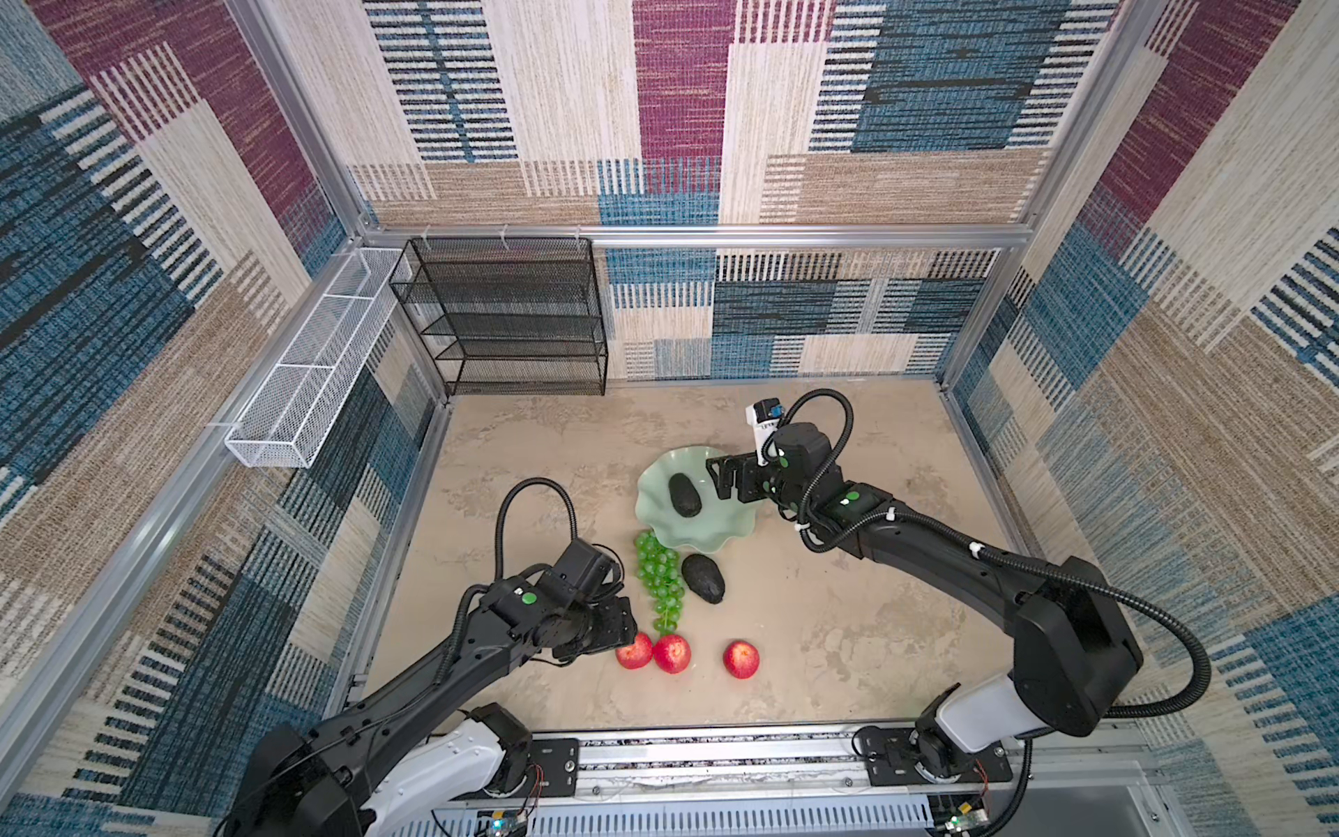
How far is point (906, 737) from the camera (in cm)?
76.7
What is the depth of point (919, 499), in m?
1.031
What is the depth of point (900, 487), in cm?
104.8
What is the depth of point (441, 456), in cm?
111.6
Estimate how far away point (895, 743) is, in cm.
76.1
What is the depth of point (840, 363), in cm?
124.5
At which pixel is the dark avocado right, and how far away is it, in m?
(686, 499), 0.986 m
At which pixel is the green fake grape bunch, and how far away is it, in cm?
(661, 565), 89.2 cm
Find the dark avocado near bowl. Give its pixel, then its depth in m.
(701, 573), 0.885 m
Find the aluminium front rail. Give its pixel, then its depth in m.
(749, 779), 0.741 m
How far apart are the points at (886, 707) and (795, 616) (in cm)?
18.3
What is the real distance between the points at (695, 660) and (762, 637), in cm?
11.6
